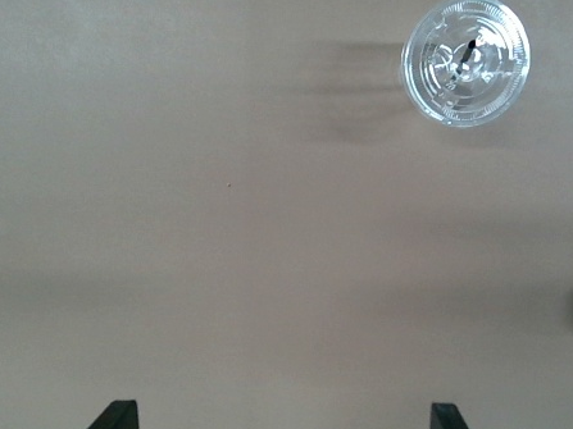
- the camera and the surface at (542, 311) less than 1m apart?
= Yes
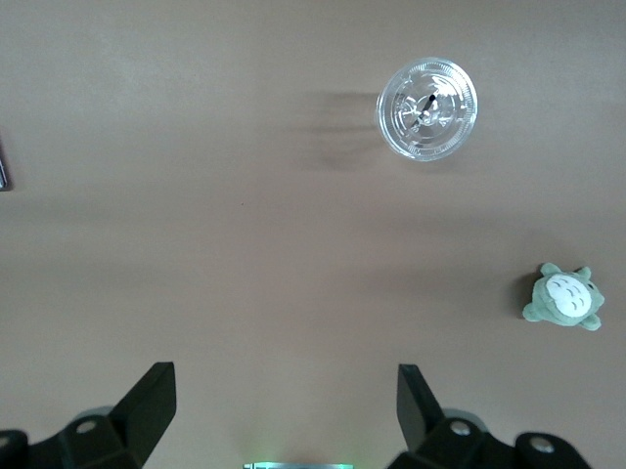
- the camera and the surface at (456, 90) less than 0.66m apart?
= Yes
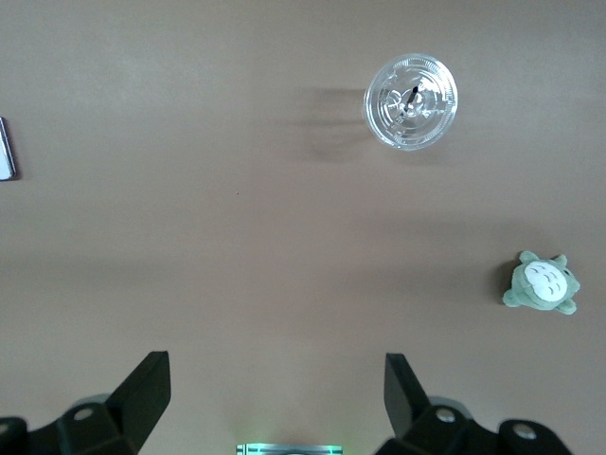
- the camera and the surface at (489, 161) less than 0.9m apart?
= Yes
